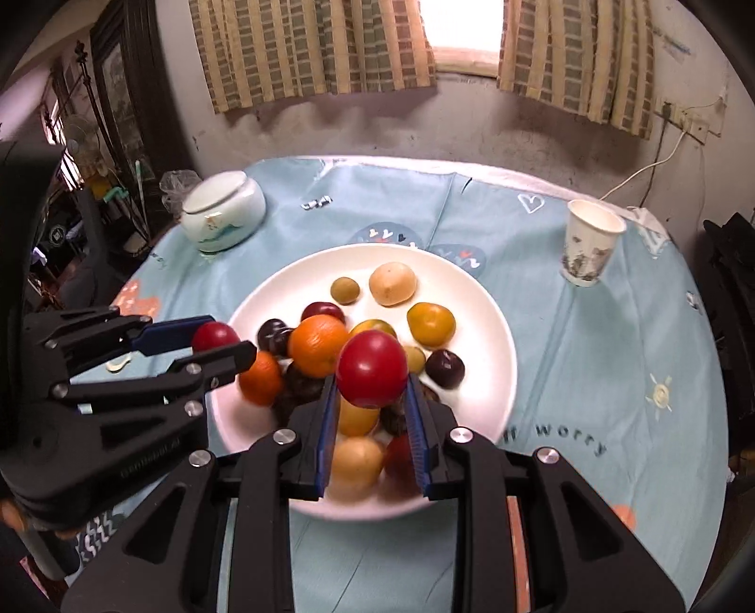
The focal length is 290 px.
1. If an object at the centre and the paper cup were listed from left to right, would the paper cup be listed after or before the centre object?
after
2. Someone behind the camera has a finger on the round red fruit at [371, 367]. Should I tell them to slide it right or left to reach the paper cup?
right
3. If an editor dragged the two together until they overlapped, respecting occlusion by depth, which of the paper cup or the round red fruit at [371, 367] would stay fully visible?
the round red fruit
